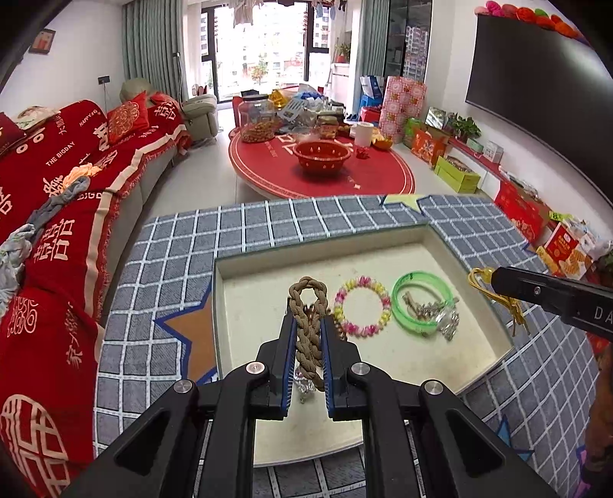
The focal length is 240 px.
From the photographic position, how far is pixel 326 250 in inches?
11.17

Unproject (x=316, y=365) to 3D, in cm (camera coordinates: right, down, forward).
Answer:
(0.4, 5.4, 11.5)

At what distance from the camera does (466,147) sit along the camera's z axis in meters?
1.633

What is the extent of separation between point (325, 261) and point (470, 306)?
0.198 metres

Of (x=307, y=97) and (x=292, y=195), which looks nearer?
(x=292, y=195)

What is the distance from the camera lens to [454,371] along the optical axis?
0.639ft

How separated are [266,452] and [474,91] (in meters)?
2.583

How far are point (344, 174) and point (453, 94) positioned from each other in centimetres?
229.6

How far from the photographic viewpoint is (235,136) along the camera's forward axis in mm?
990

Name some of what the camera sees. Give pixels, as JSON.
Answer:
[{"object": "braided cord", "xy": [307, 330]}]

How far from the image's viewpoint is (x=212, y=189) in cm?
145.3

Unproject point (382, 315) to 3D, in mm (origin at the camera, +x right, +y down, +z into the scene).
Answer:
(77, 56, 236)

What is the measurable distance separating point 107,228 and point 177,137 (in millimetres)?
1237

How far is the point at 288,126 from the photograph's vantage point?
1.027 m

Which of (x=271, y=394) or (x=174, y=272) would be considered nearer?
(x=271, y=394)

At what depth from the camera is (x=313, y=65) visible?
10.790ft

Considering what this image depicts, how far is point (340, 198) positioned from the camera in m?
0.398

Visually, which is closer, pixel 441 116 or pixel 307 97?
pixel 307 97
